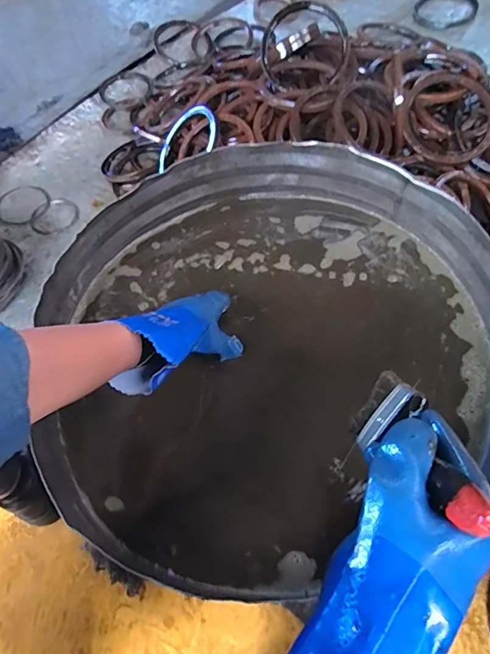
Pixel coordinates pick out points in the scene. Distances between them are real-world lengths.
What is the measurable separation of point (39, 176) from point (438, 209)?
0.995 metres

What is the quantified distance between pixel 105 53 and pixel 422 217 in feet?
4.259

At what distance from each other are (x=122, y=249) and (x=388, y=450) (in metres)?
0.500

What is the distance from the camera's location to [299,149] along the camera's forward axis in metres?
0.637

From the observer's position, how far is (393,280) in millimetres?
630

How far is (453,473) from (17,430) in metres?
0.299

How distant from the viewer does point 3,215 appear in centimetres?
110.4

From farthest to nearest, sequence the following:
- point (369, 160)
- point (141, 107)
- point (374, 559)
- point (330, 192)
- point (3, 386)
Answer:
point (141, 107) > point (330, 192) > point (369, 160) > point (3, 386) > point (374, 559)

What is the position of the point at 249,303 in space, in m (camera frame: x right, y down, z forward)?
(0.006, -0.033, 0.630)

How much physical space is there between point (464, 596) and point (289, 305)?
0.416 meters

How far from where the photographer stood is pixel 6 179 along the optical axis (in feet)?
3.768

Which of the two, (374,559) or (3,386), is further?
(3,386)

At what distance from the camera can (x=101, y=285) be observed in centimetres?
65.1

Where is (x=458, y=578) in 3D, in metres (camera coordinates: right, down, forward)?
(0.124, 0.146, 0.262)

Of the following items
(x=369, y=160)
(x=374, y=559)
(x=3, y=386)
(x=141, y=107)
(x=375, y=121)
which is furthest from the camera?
(x=141, y=107)

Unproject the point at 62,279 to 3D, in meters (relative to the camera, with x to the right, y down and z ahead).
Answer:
(-0.231, -0.060, 0.573)

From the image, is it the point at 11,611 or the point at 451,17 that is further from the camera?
the point at 451,17

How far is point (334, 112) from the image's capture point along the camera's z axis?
3.120ft

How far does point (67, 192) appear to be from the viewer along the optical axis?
1139 mm

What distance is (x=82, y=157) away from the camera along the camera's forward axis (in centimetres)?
118.5

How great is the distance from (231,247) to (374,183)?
0.726 ft

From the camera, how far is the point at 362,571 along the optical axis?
0.834 feet

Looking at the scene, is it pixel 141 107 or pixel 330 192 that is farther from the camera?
pixel 141 107
